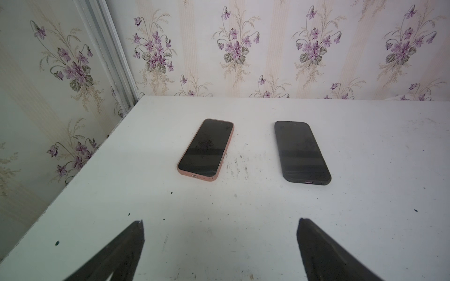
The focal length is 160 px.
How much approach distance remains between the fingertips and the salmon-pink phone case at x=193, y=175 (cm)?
15.1 cm
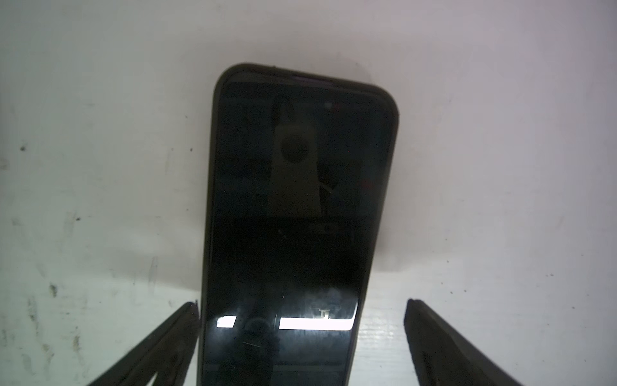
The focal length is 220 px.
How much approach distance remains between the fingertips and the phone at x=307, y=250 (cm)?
1.5 cm
